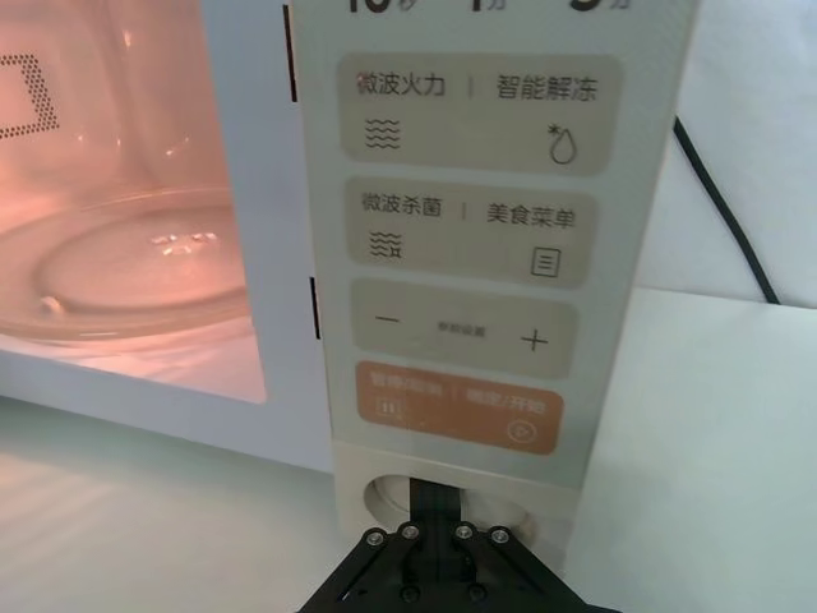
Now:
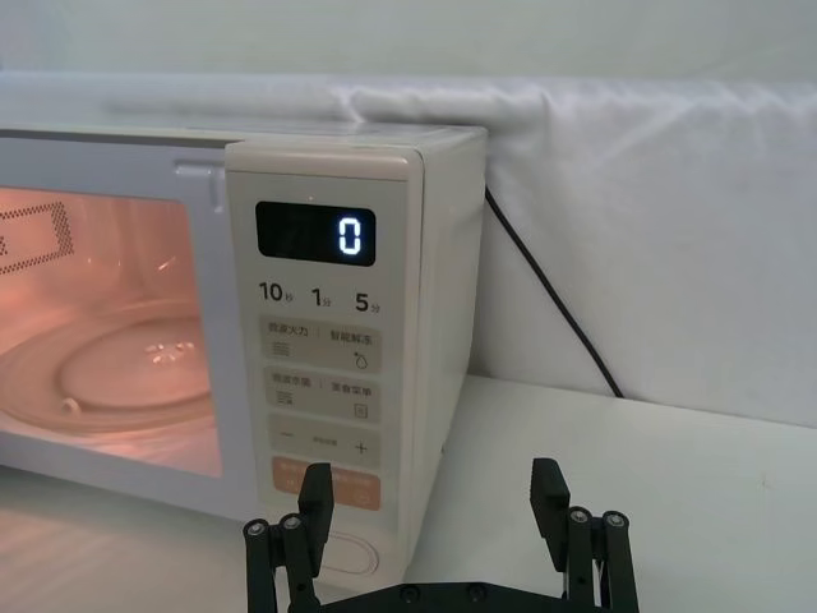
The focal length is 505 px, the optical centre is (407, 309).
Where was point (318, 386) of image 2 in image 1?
[458, 214]
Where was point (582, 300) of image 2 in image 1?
[739, 169]
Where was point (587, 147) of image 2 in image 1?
out of view
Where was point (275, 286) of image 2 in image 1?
out of view
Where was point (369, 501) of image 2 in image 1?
[535, 438]
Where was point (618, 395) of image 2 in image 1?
[772, 301]
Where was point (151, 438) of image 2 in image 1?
[160, 348]
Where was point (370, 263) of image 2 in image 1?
out of view
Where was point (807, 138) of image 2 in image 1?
out of view
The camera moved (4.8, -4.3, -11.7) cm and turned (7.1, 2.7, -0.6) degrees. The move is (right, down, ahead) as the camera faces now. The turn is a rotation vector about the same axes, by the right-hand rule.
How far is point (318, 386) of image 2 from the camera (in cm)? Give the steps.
Match in image 1: (458, 214)
Lens distortion: small
Without the rotation = (458, 214) rotated by (-7.1, -2.7, 0.6) degrees = (434, 278)
Disparity in x = 434 - 318 = 116 px
Pixels from centre = 434 - 407 = 27 px
Depth = (focal length × move right - pixels from centre × move ahead) / disparity = (505 × 4.8 - 27 × (-11.7)) / 116 = (2424 - (-315.9)) / 116 = 2739.9 / 116 = 23.6 cm
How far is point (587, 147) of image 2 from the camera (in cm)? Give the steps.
Match in image 1: out of view, so can't triangulate
Depth ≈ 43.0 cm
